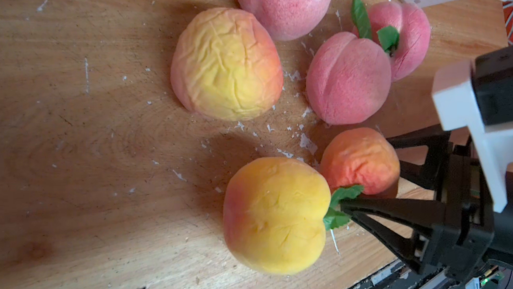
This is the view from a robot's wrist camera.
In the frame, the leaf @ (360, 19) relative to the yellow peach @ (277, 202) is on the right.
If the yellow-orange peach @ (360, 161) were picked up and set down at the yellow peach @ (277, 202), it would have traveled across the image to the left.
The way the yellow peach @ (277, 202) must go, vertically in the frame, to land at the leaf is up.
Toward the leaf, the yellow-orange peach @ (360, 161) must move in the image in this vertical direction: up.
